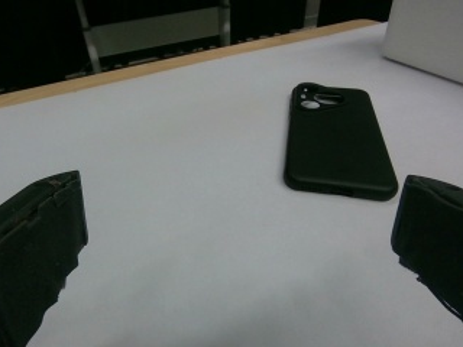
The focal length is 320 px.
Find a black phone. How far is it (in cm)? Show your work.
Position in the image: (339, 159)
Edge pixels: (289, 134), (385, 147)
Span in the image = √((385 - 289)² + (147 - 134)²) = 97 px
Real span ≈ 7.5 cm
Depth = focal length · real span / span in the image = 320 · 7.5 / 97 = 24.7 cm
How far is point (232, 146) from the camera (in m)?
0.272
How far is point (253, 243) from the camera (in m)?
0.191
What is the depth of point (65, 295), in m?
0.169
